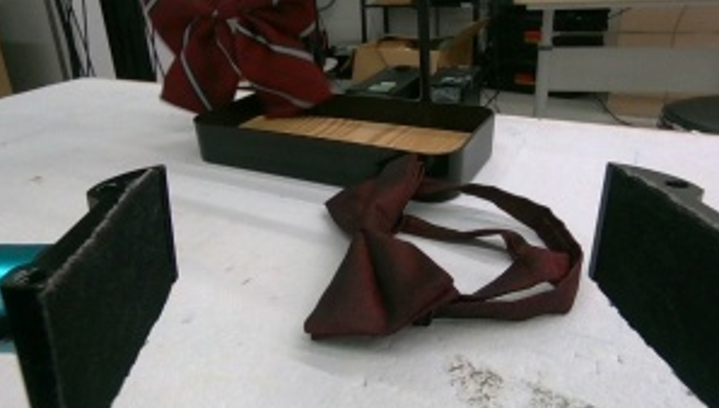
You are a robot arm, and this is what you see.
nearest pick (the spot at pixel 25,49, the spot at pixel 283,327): the spot at pixel 283,327
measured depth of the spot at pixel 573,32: 2.383 m
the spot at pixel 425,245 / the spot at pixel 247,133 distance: 0.148 m
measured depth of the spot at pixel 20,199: 0.330 m
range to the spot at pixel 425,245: 0.261 m
